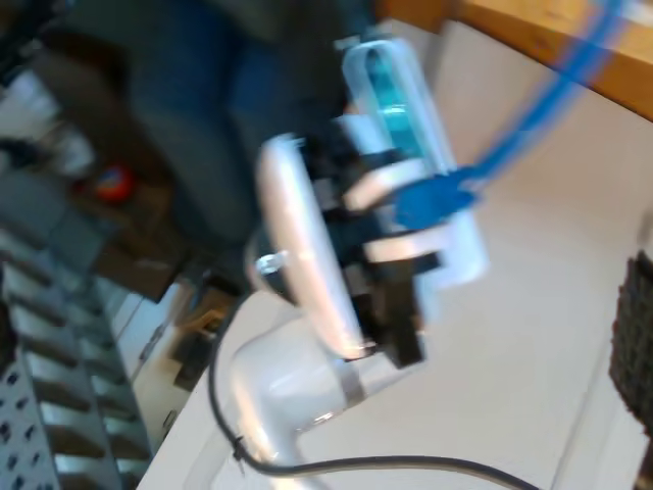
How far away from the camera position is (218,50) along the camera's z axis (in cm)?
129.7

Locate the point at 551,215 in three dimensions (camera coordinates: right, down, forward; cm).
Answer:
(46.1, -5.7, 132.4)

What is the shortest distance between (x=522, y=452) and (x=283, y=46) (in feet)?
3.09

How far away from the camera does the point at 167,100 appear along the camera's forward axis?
1.26m

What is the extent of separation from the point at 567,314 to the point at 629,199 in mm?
269

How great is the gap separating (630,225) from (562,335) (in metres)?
0.26

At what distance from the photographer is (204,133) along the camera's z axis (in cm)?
131.6

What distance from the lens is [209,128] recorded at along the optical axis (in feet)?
4.31

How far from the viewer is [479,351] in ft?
4.21

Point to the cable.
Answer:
(536, 116)

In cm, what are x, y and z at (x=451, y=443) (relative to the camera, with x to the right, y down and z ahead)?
(23.3, 39.8, 123.9)

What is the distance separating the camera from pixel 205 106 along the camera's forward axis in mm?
1285

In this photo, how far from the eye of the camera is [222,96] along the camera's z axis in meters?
1.31

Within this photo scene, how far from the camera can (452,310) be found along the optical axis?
132.9 cm

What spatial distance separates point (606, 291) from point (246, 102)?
81.4 cm
